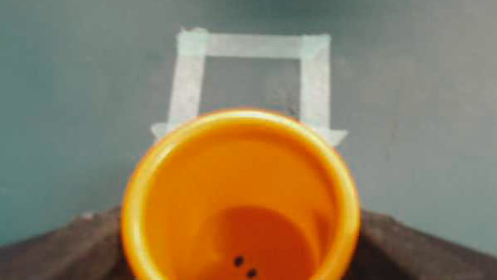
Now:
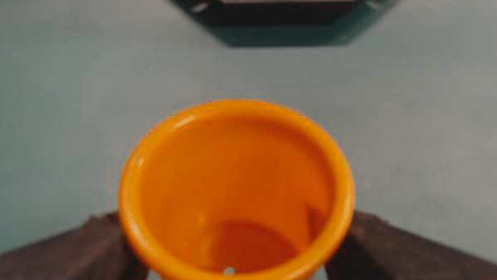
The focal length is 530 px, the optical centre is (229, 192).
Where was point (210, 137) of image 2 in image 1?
moved
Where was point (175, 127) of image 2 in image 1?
moved
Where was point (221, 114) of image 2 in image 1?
moved
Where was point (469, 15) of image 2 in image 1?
out of view
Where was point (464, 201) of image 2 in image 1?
out of view
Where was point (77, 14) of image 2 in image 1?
out of view
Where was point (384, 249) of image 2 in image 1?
on the gripper
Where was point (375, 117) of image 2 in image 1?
out of view
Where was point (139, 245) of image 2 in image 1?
moved
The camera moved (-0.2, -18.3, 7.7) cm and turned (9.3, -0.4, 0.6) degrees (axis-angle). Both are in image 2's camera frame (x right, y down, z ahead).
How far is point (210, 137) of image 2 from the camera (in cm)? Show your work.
In image 1: it moved, so can't triangulate
Estimated depth ≈ 14.1 cm
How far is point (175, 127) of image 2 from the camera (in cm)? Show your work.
In image 1: it moved, so can't triangulate
Estimated depth ≈ 13.4 cm
